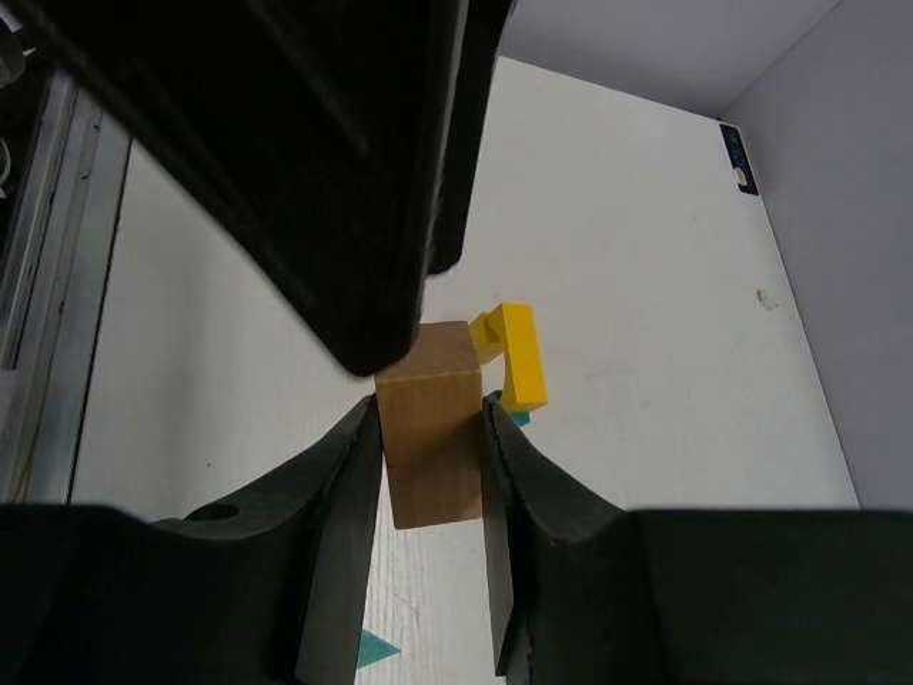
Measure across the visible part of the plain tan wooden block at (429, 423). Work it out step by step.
Physical size: about 2.4 cm
Endpoints: (383, 430), (482, 417)
Size in pixels = sqrt((482 - 383)^2 + (430 - 417)^2) = 100 px
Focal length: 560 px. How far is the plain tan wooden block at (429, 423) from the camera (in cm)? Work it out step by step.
Depth = focal length * physical size / size in pixels = 560 * 2.4 / 100 = 13.4 cm
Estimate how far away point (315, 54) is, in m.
0.075
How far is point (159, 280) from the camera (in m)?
0.389
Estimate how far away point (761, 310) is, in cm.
63.1
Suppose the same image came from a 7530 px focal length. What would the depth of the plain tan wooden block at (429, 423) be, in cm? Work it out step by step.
Depth = focal length * physical size / size in pixels = 7530 * 2.4 / 100 = 180.7 cm
